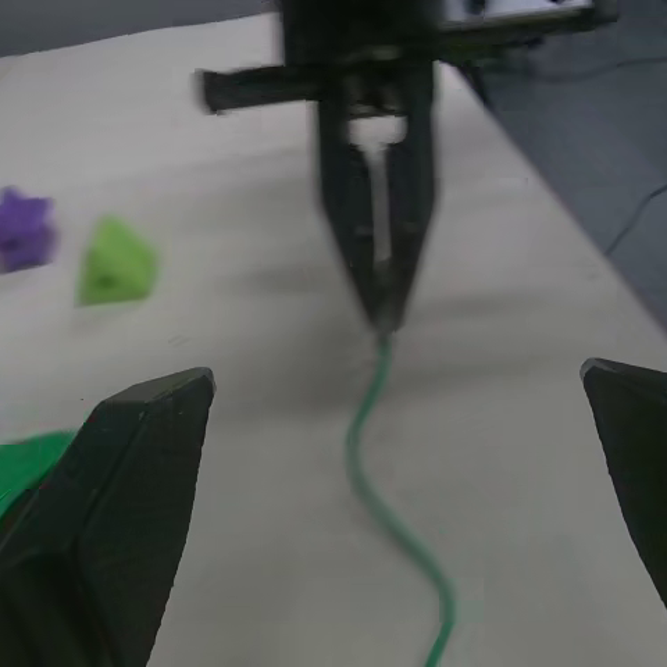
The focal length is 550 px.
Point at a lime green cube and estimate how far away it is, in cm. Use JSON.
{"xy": [118, 263], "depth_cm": 23.6}
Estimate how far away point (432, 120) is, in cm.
15.7
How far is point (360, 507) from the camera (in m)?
0.161
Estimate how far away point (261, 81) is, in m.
0.184
